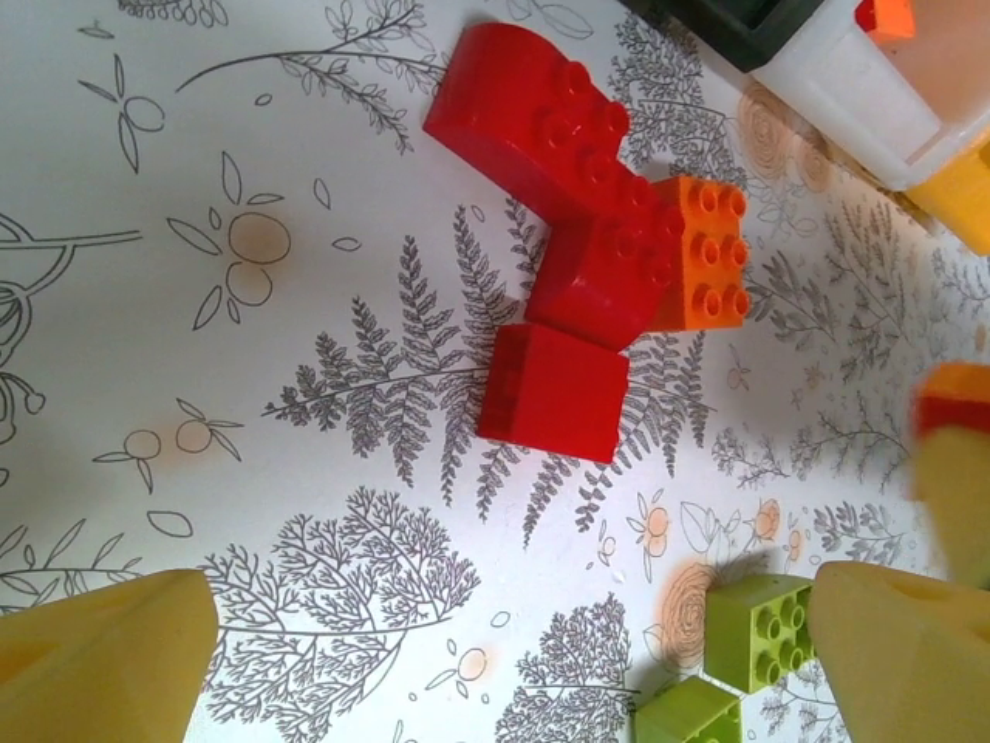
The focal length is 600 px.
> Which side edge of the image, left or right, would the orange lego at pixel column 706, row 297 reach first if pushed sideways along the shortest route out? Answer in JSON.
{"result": "right"}
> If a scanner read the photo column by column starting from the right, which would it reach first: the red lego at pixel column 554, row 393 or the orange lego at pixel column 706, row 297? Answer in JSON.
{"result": "the orange lego"}
